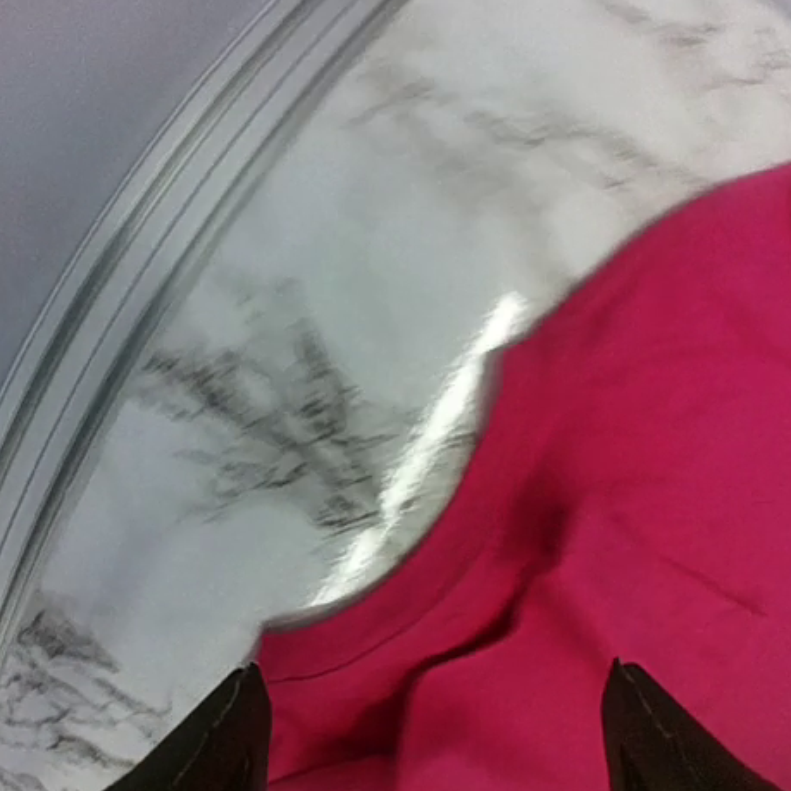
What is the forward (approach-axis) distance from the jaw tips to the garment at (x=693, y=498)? 13.9 centimetres
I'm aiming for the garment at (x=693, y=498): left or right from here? right
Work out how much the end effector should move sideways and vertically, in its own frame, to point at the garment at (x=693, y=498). right 11.7 centimetres and down 5.6 centimetres
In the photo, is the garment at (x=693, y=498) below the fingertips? no
